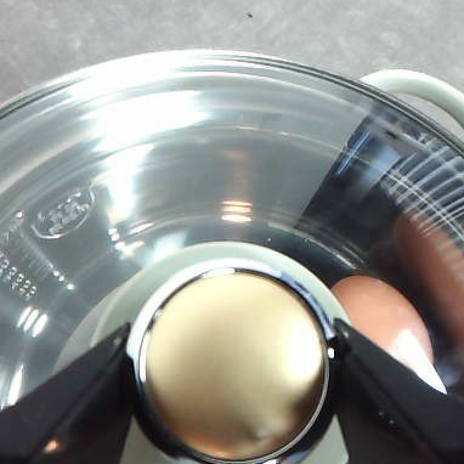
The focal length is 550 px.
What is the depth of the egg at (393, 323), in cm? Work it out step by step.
Physical size ≈ 4.9 cm
Opposite edges: (340, 282), (432, 353)
Size in the image = sqrt((432 - 340)^2 + (353 - 282)^2) = 116 px
Depth = focal length * physical size / size in the image = 550 * 4.9 / 116 = 23.2 cm
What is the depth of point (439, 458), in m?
0.074
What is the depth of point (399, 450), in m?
0.086
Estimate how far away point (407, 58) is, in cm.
38.4
